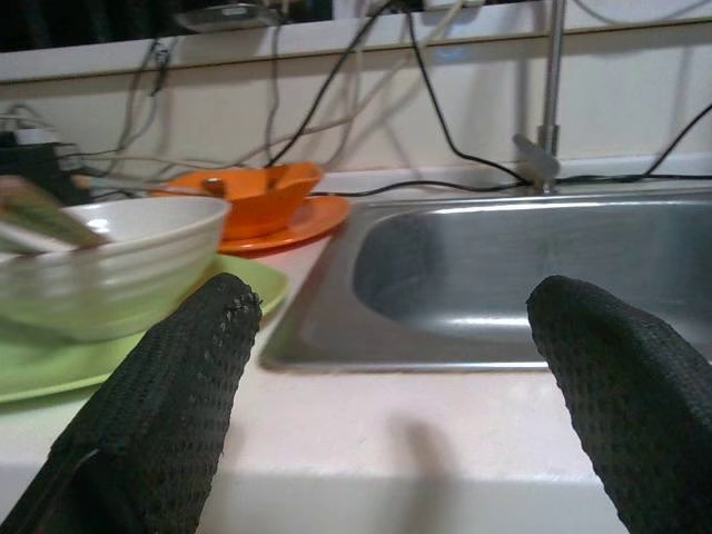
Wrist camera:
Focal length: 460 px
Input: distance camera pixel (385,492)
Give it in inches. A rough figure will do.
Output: Pixel (385,492) sits about 6in away.
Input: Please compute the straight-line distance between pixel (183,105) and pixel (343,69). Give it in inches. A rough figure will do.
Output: Approximately 10in.
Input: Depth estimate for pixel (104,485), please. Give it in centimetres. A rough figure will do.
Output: Close to 5cm.
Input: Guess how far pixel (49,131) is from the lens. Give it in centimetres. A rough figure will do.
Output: Roughly 63cm from the viewpoint.
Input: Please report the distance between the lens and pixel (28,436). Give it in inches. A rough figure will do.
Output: Roughly 8in from the viewpoint.
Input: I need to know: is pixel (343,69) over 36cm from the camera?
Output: Yep.
